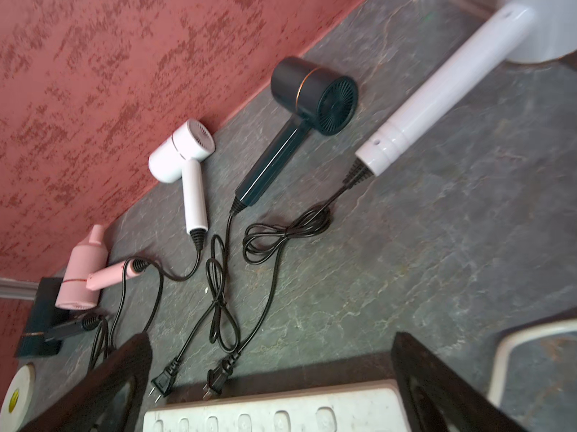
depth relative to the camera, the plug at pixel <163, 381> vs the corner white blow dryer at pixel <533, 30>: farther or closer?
farther
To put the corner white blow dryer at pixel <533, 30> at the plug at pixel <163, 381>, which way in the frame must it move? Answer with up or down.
down
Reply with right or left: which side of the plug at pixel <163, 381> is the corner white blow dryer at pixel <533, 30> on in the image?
right
